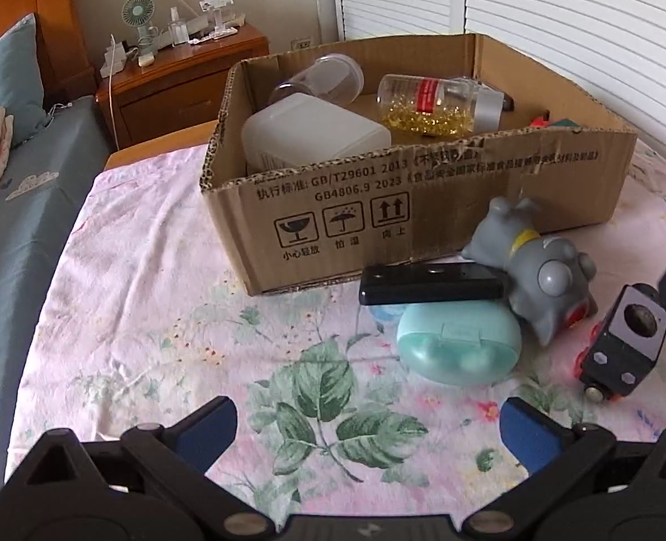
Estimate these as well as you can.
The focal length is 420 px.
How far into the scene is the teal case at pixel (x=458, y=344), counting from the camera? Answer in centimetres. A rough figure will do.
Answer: 18 cm
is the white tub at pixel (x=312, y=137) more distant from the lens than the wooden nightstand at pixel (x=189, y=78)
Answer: no
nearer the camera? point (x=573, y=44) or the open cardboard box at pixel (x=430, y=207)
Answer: the open cardboard box at pixel (x=430, y=207)
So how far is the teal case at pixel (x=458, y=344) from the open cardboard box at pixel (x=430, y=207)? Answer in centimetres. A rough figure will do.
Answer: 7 cm
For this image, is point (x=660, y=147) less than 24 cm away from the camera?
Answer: no
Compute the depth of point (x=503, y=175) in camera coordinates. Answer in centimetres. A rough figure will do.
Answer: 20 cm
